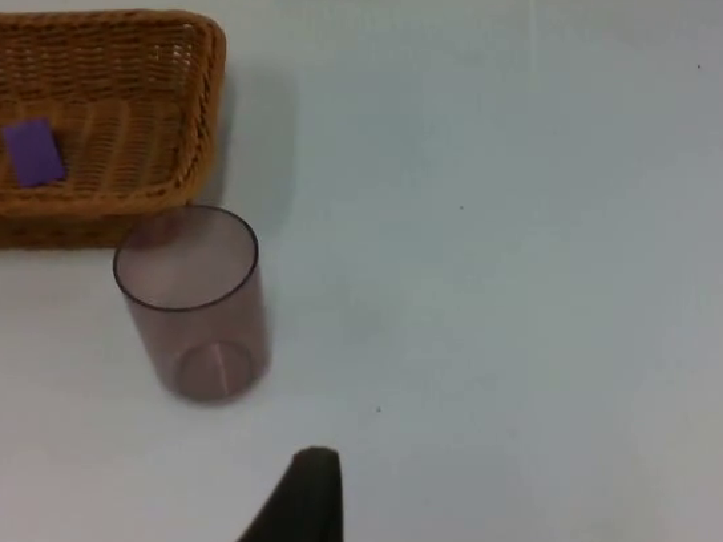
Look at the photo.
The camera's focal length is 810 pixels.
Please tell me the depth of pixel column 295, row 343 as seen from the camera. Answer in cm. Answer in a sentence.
The picture puts pixel column 295, row 343 at a depth of 47.1 cm.

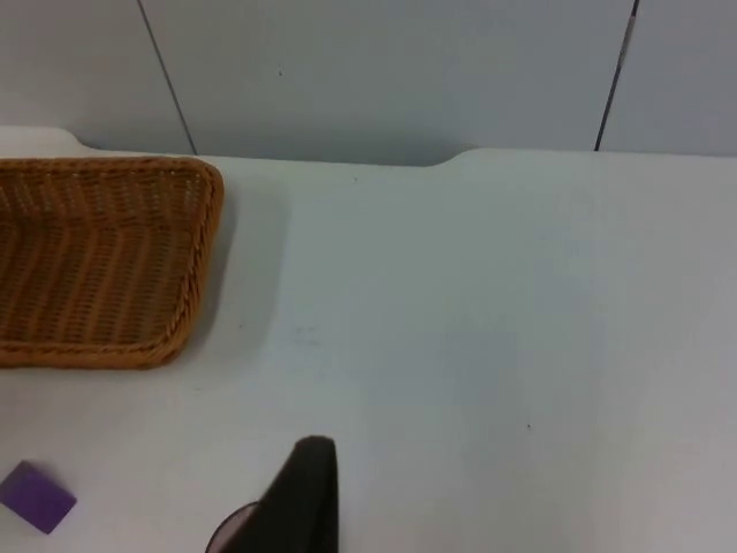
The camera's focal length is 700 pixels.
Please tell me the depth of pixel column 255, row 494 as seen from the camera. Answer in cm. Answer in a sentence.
The picture puts pixel column 255, row 494 at a depth of 49.2 cm.

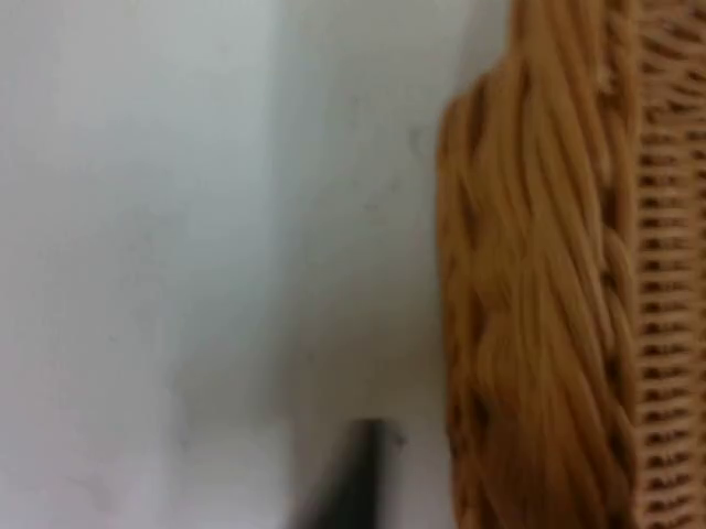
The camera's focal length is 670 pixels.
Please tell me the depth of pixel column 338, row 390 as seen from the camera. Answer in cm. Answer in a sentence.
The picture puts pixel column 338, row 390 at a depth of 14.2 cm.

